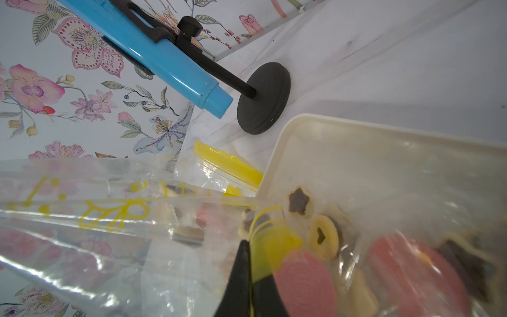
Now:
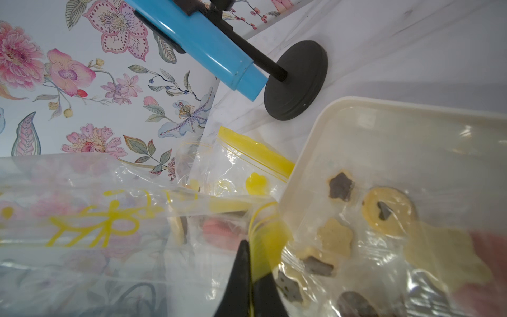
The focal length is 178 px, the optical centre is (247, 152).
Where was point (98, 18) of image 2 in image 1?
[69, 34]
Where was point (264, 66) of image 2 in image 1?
[234, 85]
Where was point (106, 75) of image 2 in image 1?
[77, 92]
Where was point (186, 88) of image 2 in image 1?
[163, 103]
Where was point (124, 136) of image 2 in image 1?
[96, 154]
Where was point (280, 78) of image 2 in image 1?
[250, 96]
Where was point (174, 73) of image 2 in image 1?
[151, 89]
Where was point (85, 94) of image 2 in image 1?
[52, 111]
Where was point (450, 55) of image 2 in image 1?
[379, 80]
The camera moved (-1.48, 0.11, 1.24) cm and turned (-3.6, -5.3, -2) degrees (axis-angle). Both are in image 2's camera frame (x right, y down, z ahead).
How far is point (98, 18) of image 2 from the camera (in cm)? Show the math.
Same point in image 1: (69, 34)
Lens distortion: small, but non-square pixels can throw off triangulation
Depth ≈ 46.4 cm
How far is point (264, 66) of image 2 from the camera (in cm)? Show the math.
Same point in image 1: (234, 85)
Lens distortion: small, but non-square pixels can throw off triangulation
Depth ≈ 23.9 cm
